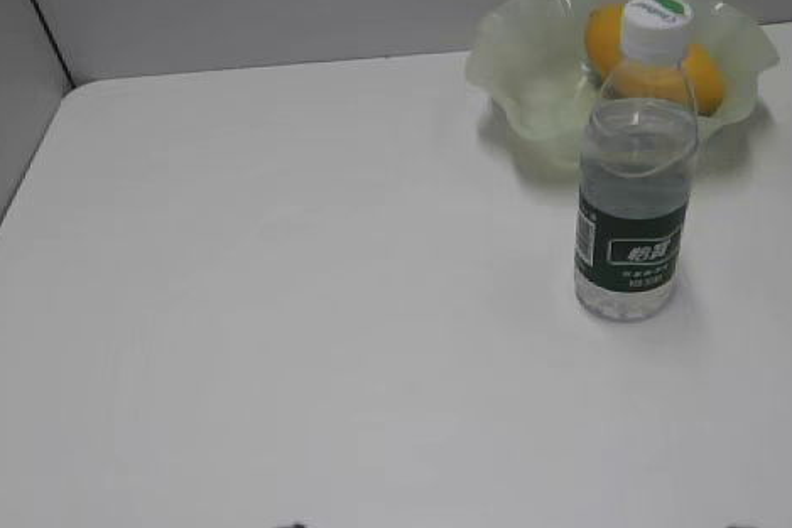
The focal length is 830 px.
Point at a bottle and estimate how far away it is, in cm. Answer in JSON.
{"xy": [640, 137], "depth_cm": 39.6}
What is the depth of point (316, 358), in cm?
47.0
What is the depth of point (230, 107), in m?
0.65
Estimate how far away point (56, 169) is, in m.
0.60
